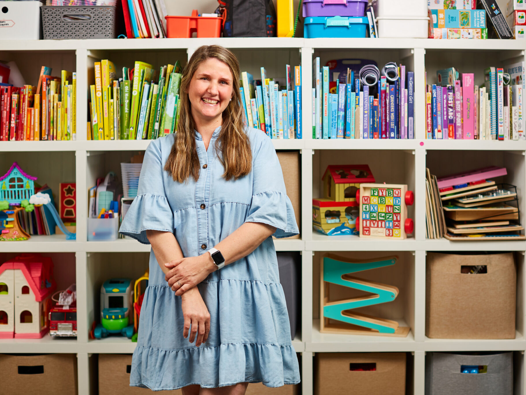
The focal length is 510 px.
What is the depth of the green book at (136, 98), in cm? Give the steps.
Edge pixels: (142, 61), (135, 139)
Physical span ~ 32.5 cm
Span in the image = sqrt((142 - 135)**2 + (139 - 61)**2) = 78 px
Distance from the camera = focal length * physical span / span in the image = 510 * 32.5 / 78 = 212.5 cm
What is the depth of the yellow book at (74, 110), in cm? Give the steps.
Edge pixels: (74, 71), (73, 140)
Physical span ~ 28.8 cm
Span in the image = sqrt((74 - 73)**2 + (140 - 71)**2) = 69 px
Distance from the camera = focal length * physical span / span in the image = 510 * 28.8 / 69 = 212.9 cm
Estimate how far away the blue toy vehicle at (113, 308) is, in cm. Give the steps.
Edge pixels: (113, 278), (113, 334)
Physical span ~ 24.4 cm
Span in the image = 334 - 278 = 56 px
Distance from the camera = focal length * physical span / span in the image = 510 * 24.4 / 56 = 222.2 cm
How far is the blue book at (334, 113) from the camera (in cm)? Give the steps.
Edge pixels: (333, 93), (333, 138)
Physical span ~ 19.0 cm
Span in the image = 138 - 93 = 45 px
Distance from the camera = focal length * physical span / span in the image = 510 * 19.0 / 45 = 215.3 cm
